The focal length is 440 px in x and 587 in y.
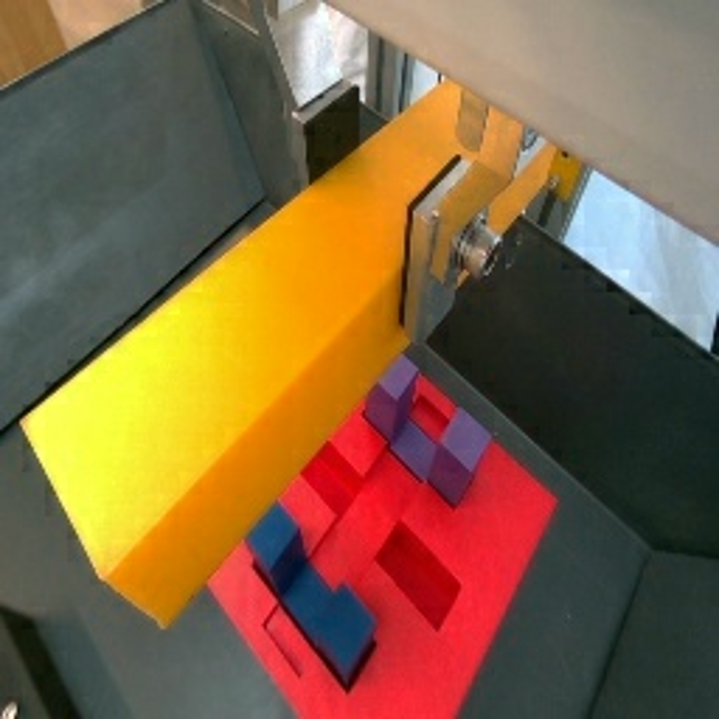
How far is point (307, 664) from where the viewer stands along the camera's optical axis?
326mm

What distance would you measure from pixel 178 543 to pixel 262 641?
0.864 feet

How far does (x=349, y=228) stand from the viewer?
125mm

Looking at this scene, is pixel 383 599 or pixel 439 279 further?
pixel 383 599

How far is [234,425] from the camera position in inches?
3.76

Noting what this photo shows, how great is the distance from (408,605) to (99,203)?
18.04 inches

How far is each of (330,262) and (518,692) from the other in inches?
14.20

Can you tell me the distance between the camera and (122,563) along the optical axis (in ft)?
0.27

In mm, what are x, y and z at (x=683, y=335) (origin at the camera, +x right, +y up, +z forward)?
(250, 13, 326)

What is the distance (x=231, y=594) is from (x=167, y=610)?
25.5 centimetres

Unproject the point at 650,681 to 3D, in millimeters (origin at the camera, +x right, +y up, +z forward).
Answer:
(232, -188, 338)

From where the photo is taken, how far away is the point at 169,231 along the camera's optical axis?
1.757 ft

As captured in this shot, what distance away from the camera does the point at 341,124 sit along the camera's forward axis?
5.31 inches

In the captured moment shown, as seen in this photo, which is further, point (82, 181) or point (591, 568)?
point (82, 181)

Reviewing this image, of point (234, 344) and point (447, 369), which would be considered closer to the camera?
point (234, 344)

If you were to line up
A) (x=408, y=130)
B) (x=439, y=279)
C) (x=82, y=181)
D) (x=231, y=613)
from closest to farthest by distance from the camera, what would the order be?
(x=439, y=279) < (x=408, y=130) < (x=231, y=613) < (x=82, y=181)

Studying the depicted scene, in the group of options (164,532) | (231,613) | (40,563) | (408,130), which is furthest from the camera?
(40,563)

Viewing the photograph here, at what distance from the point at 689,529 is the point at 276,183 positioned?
1.709 feet

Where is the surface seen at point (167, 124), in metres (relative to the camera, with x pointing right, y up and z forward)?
(-0.226, 0.215, 0.533)

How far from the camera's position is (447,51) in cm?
6.7

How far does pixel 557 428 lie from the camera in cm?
42.8

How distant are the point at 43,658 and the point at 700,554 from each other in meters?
0.56

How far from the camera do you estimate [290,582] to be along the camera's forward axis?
1.134 feet
